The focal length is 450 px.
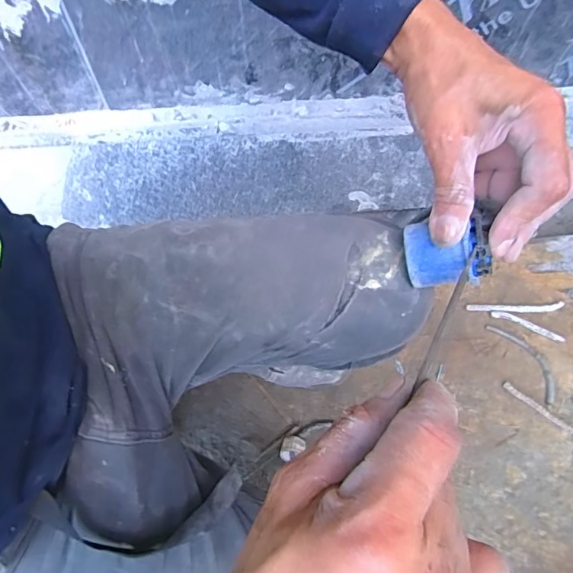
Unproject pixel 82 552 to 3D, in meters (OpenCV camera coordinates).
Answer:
(-0.169, 0.220, 0.371)

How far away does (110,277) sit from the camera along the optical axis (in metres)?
0.361

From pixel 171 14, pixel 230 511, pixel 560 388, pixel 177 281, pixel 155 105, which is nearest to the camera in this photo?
pixel 177 281

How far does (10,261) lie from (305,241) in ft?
0.672

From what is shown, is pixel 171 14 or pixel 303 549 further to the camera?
pixel 171 14

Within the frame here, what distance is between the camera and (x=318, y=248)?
0.318 m

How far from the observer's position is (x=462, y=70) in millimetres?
258

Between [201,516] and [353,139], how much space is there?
2.166ft

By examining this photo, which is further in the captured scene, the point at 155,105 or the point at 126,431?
the point at 155,105

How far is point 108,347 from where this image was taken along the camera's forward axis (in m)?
0.380

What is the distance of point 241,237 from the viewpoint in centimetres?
34.3

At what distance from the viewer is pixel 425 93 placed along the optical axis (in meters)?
0.266

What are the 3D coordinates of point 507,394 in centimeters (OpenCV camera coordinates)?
(35.9, 17.6, 73.1)

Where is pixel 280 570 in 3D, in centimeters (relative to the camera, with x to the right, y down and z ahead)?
(-0.2, 9.5, 15.1)

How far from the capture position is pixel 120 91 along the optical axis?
0.773 meters

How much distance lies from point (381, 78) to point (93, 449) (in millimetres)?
744

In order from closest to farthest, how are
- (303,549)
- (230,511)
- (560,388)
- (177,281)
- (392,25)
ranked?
(303,549), (392,25), (177,281), (230,511), (560,388)

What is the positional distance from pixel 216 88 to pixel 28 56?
0.950 feet

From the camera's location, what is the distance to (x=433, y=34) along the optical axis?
26.8 centimetres

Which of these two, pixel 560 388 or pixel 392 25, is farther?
pixel 560 388

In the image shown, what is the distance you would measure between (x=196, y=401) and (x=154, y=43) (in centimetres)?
56.8

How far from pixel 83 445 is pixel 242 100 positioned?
654 millimetres

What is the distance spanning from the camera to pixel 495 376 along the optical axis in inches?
29.53
